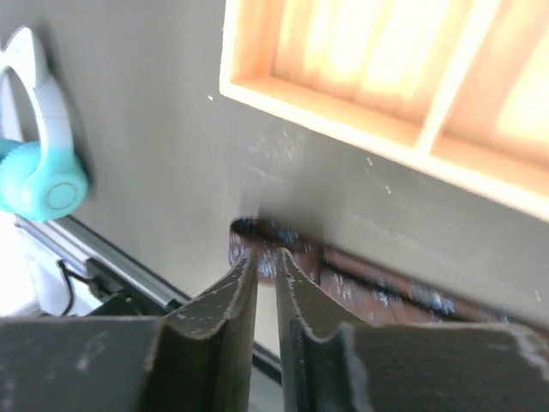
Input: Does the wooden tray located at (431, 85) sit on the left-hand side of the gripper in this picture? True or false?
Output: false
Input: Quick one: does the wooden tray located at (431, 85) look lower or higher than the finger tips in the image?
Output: higher
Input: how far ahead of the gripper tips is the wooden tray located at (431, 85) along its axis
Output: 80 millimeters
